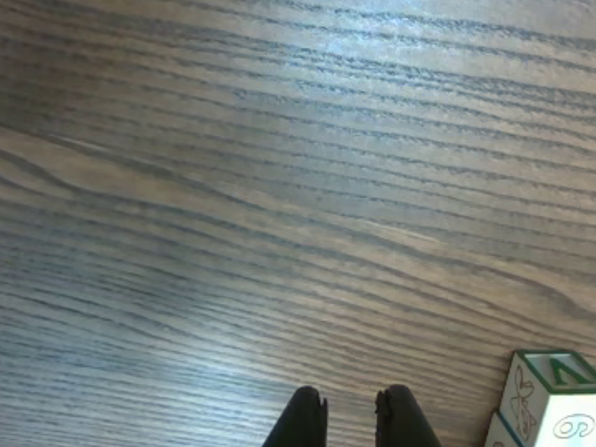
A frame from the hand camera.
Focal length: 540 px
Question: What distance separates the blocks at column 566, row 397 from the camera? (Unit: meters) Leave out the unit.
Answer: 0.193

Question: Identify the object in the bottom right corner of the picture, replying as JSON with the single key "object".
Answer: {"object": "toy block"}

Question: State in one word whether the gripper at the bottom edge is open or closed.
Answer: Open

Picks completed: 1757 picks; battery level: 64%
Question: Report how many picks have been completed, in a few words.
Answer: 1757 picks

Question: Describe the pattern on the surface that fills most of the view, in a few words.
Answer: Wavy, streaky brown wood grain

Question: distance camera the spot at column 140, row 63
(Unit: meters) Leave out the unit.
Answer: 0.167

